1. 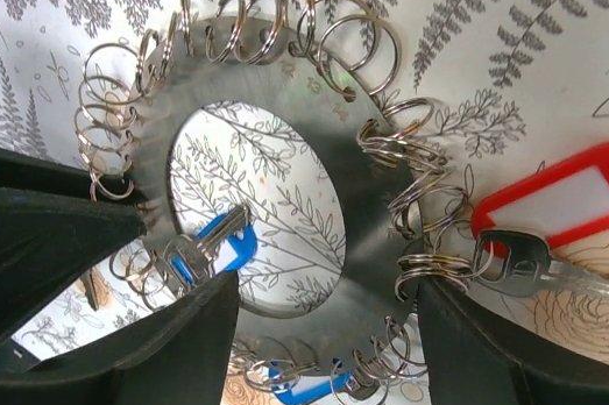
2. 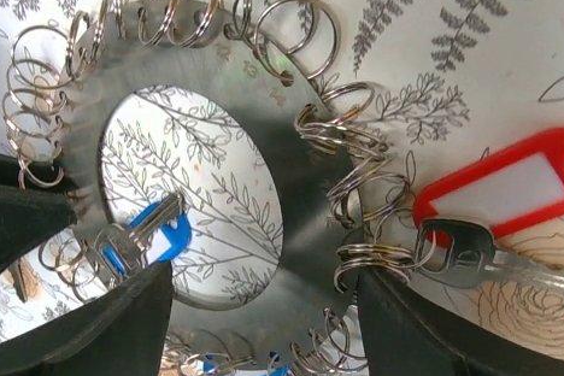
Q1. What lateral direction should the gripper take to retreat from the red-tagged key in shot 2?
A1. left

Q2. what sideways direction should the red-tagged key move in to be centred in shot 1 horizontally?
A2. left

